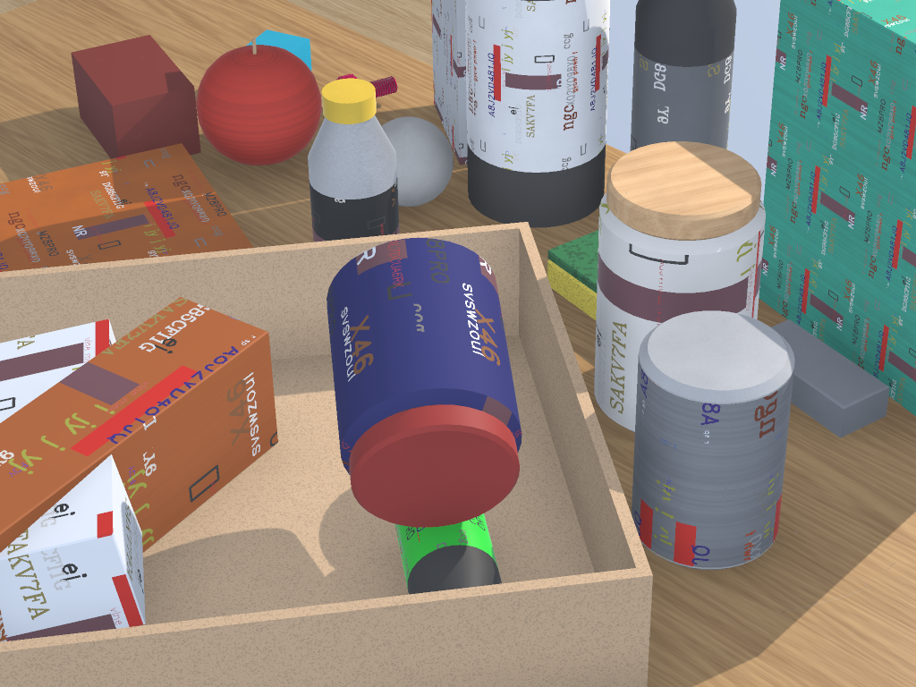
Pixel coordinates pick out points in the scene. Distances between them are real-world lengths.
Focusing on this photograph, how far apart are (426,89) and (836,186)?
1.339 ft

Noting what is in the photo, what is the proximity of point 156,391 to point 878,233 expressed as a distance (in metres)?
0.39

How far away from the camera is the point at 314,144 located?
112.6cm

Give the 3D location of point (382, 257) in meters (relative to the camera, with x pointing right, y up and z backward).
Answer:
(-0.036, 0.041, -0.945)

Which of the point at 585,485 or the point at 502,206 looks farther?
the point at 502,206

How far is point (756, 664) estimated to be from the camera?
927 mm

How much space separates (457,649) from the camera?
87.4 centimetres

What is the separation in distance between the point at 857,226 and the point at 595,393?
0.17m

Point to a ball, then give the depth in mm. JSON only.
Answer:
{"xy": [419, 159], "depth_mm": 1234}

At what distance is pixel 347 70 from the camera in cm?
142.8

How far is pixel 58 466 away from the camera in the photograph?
3.065 ft

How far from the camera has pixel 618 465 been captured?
105.0cm

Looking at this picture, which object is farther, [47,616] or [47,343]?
[47,343]

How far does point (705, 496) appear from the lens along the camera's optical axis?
0.95m

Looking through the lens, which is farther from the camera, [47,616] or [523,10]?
[523,10]

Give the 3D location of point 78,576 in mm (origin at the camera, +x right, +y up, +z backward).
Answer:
(-174, -107, -909)

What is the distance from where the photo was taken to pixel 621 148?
1835 millimetres
